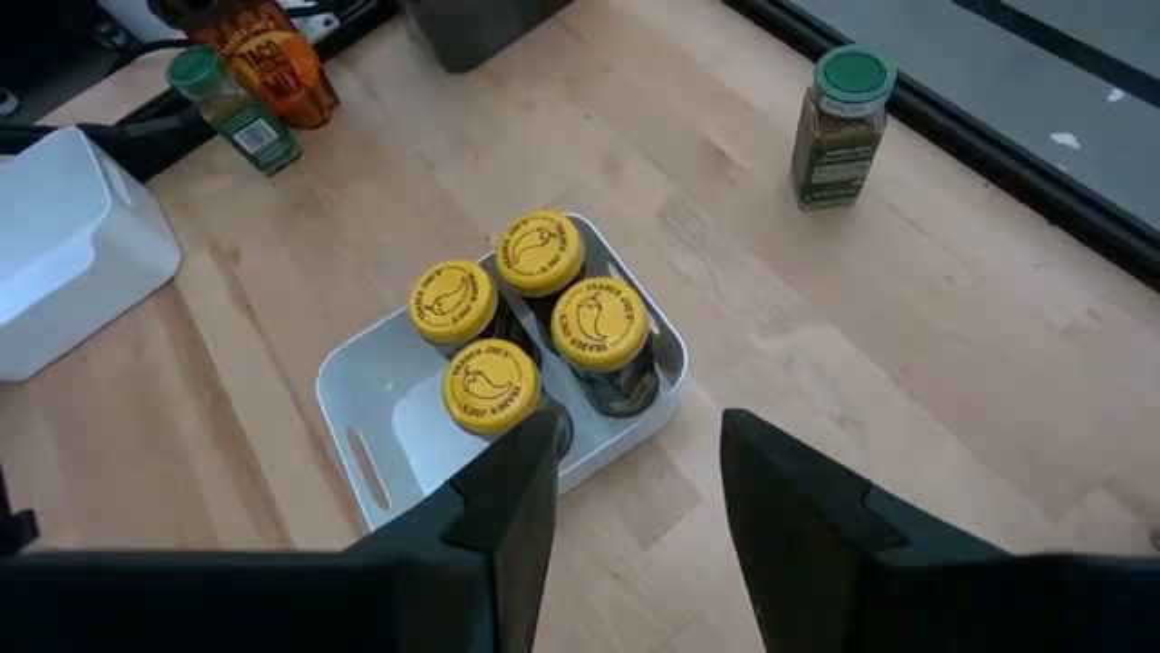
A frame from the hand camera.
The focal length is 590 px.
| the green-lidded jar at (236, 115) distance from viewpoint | 19 inches |
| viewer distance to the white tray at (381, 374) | 16 inches |
